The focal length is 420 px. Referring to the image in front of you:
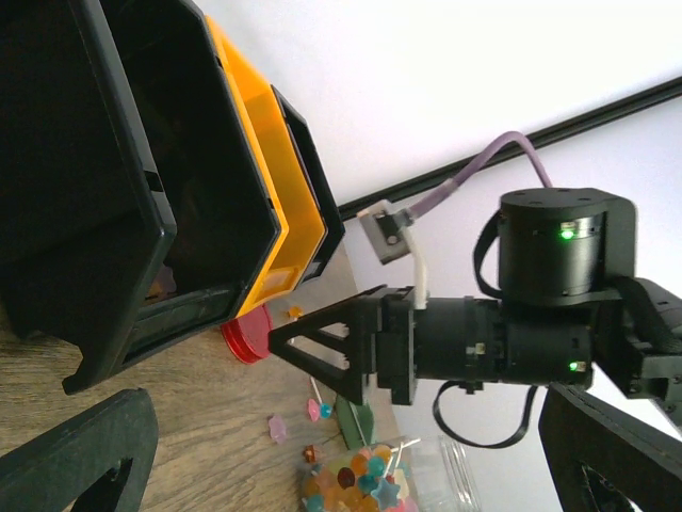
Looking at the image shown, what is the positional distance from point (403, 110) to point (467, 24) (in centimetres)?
17.0

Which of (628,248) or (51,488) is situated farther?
(628,248)

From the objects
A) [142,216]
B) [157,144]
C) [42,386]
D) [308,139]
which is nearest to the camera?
[142,216]

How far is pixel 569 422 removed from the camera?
0.271 feet

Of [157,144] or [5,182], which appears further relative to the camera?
[157,144]

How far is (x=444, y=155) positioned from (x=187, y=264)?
2.373ft

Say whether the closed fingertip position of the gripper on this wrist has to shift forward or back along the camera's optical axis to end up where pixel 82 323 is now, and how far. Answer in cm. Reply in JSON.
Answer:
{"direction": "forward", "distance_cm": 4.6}

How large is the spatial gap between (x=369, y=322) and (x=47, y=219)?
171 millimetres

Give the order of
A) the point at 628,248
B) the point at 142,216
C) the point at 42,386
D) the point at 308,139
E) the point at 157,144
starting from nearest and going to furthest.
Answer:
the point at 142,216 < the point at 42,386 < the point at 628,248 < the point at 157,144 < the point at 308,139

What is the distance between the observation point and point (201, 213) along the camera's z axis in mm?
254

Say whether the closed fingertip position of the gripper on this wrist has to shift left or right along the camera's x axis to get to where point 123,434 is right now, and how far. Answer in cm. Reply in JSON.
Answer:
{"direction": "left", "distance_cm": 4.5}

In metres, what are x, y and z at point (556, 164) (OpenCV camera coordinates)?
(0.450, -0.202, 0.882)

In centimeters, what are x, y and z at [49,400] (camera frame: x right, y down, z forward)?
(-11.4, 5.4, 15.9)

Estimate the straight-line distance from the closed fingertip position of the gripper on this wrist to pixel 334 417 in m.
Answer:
0.392

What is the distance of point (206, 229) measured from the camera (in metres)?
0.254

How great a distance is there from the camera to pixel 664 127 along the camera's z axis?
84.7cm

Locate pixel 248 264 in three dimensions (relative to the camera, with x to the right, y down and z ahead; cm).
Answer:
(-5.7, 0.3, 24.7)

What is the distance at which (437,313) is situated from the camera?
0.272m

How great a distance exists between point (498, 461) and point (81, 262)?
2.712 feet

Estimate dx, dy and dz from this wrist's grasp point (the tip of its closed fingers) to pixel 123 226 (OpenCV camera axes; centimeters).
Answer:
(-7.2, -4.5, 3.8)

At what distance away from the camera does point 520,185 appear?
0.891m

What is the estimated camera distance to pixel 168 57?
0.814ft

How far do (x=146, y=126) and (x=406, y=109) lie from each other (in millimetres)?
510

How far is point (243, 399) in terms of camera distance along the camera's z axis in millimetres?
295

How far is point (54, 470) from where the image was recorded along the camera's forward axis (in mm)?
64

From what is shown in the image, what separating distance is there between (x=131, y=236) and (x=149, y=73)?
16.8cm

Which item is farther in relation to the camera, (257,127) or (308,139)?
(308,139)
